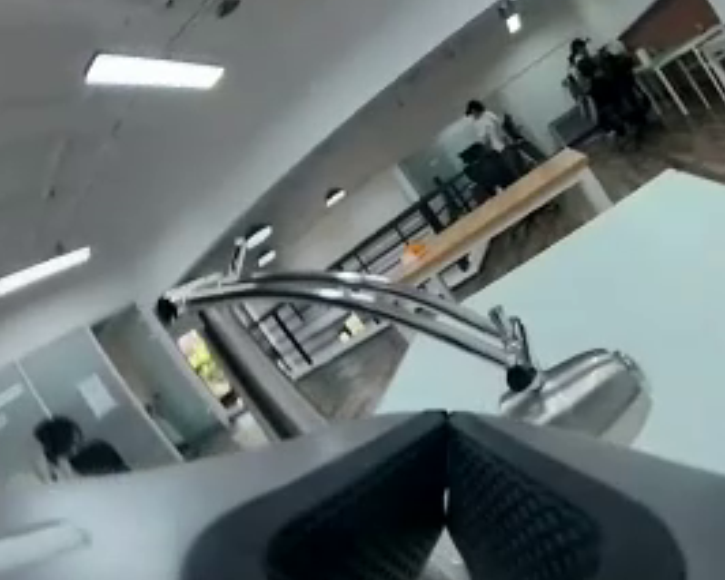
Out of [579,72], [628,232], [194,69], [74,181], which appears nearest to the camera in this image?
[628,232]

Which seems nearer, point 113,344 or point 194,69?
point 194,69

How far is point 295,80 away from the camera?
3.99 metres

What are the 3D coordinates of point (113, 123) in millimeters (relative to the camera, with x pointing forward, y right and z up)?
(4047, -2779, 1664)

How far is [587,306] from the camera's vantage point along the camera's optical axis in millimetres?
484

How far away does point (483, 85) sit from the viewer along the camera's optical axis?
445.4 centimetres

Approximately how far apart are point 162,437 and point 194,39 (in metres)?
5.01

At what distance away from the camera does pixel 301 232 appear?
5.32 meters

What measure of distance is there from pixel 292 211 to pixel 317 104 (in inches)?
62.09

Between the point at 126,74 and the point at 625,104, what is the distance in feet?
15.81

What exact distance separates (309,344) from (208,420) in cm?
182.3

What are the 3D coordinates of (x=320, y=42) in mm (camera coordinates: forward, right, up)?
(3728, -518, 2472)

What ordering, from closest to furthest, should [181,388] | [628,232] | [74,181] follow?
[628,232], [74,181], [181,388]

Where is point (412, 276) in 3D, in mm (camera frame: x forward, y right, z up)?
(1914, 232, 61)

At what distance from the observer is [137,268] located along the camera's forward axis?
19.488 feet

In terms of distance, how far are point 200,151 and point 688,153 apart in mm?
5150

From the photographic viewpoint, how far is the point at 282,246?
545.4cm

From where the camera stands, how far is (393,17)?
335.2 cm

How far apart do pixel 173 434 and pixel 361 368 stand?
3.42 m

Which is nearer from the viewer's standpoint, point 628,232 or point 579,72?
point 628,232

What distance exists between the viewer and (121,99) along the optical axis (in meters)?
3.75

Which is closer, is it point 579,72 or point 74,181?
point 579,72

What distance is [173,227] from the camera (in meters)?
5.41
